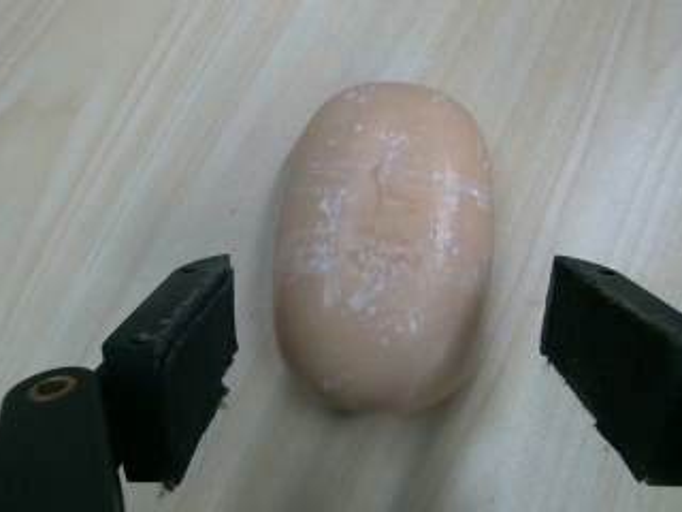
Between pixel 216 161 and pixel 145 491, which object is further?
pixel 216 161

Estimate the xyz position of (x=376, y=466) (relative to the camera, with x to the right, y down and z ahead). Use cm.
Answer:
(1.0, 5.9, 12.9)

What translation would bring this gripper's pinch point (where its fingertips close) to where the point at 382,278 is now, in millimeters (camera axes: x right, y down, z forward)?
(-2, -1, -1)

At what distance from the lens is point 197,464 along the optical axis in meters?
0.131

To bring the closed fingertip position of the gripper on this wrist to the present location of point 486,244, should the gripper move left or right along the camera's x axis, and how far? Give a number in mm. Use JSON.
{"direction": "right", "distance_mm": 25}

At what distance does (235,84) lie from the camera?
0.155m

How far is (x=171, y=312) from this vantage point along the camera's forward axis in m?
0.072

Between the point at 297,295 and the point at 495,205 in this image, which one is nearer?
the point at 297,295

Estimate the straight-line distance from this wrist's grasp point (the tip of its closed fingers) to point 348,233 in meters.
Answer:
0.016

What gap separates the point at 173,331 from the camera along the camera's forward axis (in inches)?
2.73

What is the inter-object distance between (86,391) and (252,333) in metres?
0.076

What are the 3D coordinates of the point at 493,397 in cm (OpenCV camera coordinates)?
(4.4, 4.1, 13.2)

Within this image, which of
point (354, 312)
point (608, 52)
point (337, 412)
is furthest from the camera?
point (608, 52)

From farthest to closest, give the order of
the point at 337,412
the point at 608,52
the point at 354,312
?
1. the point at 608,52
2. the point at 337,412
3. the point at 354,312

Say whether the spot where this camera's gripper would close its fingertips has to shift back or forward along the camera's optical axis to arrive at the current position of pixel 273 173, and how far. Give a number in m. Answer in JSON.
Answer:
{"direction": "forward", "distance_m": 0.035}

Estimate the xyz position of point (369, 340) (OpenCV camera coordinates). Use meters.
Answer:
(0.007, 0.020, 0.109)

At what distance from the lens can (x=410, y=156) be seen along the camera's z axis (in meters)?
0.119

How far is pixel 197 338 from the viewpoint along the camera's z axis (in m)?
0.076

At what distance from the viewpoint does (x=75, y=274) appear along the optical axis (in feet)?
0.469

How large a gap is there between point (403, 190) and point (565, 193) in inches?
2.42

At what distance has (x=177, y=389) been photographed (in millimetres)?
69

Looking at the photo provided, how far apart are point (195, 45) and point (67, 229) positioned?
0.074 metres

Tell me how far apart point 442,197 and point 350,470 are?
8.0 centimetres

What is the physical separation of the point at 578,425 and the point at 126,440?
119 mm

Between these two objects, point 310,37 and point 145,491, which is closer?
point 145,491

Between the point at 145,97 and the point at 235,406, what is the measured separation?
0.105m

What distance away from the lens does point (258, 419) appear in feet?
0.436
